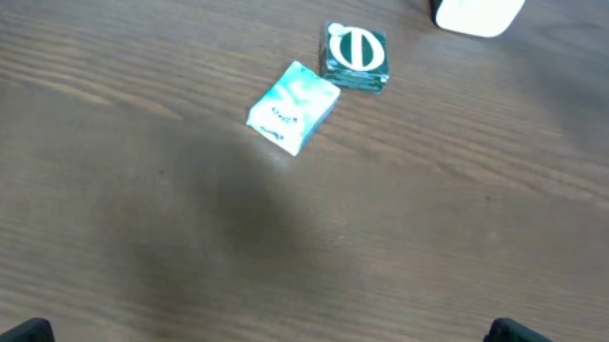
Operator: Guess how far the surface at x=555, y=337 is from the lens. Spell it out.
Robot: three hundred seventy-three millimetres
Operator: camera to the surface at x=10, y=93 distance pls
Spell it out.
Robot: three hundred forty-eight millimetres
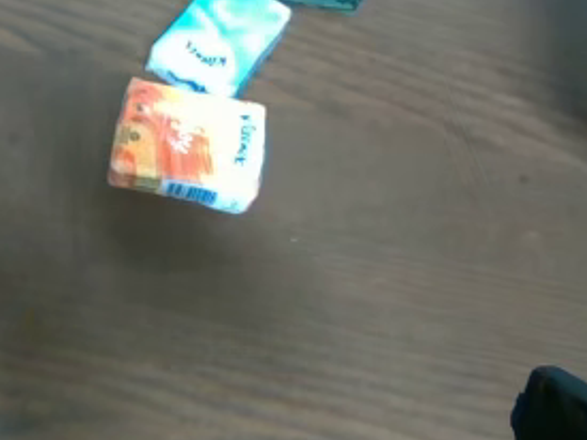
Operator: Guess how far the surface at x=169, y=357 is from the lens. Spell it out.
Robot: three hundred twenty-four millimetres
Operator: camera to the surface at x=293, y=92 distance pls
Spell it out.
Robot: four hundred eight millimetres
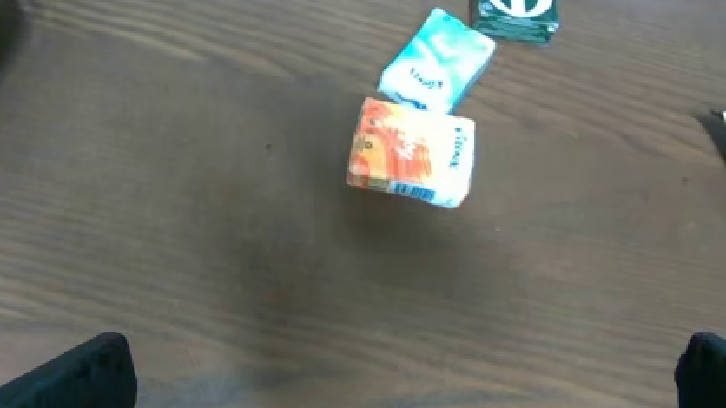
Operator: Guess how far the surface at x=61, y=256 is from the lens. Spell it out.
Robot: three hundred twenty millimetres
Operator: camera to the surface at x=238, y=330 distance pls
Spell it out.
Robot: three hundred sixteen millimetres
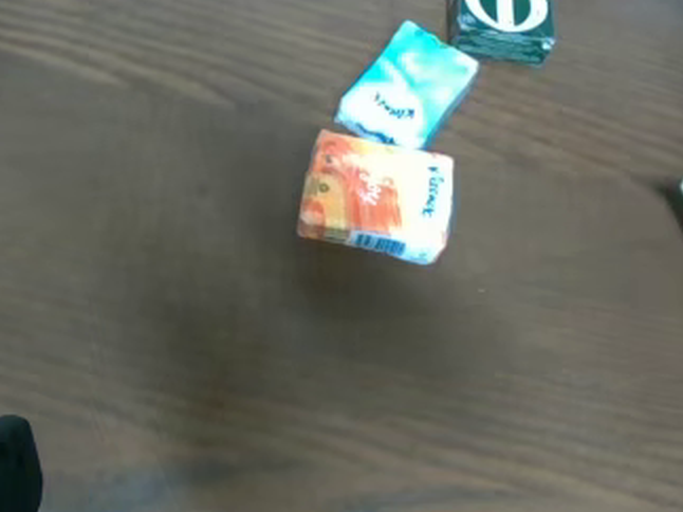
Operator: Guess how far the surface at x=75, y=384 is from the lens. Spell it out.
Robot: three hundred twelve millimetres
Operator: camera to the surface at x=491, y=244 distance pls
Spell it out.
Robot: three hundred seventy-five millimetres
